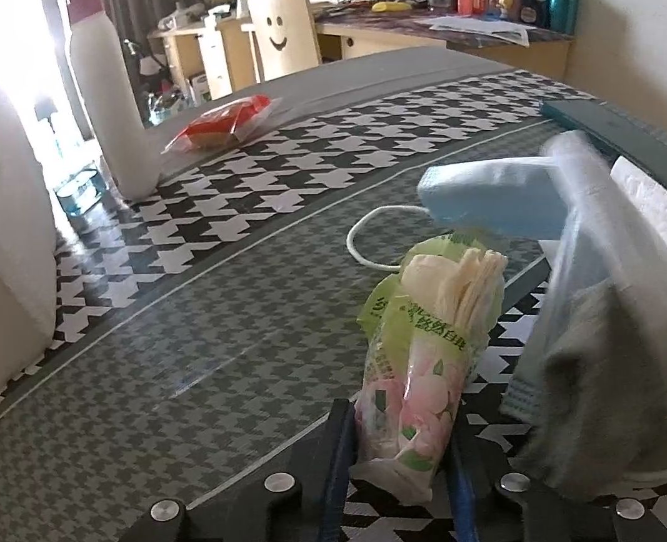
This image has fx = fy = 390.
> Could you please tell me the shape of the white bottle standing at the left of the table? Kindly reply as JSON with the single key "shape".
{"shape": "tall cylinder"}
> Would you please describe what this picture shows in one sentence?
A black gripper reaches over a table with a black, white and grey houndstooth pattern, where there are an opened soft packet with a floral wrapper, a light blue face mask, a red packet and a white bottle, with a cluttered desk in the background.
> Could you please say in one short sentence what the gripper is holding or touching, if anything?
It has an opened soft packet with a pink and green floral wrapper between its jaws.
> Report the depth value at the spot at (102, 81).
201 millimeters
> Guess how far the red snack packet at (223, 121) is from the lens.
290 millimeters
> What's the z-distance of the point at (215, 267) from the camera?
194 millimeters
> Is the point at (365, 195) nearer the camera than the grey cloth at (586, 369), or is it the reverse?
The grey cloth at (586, 369)
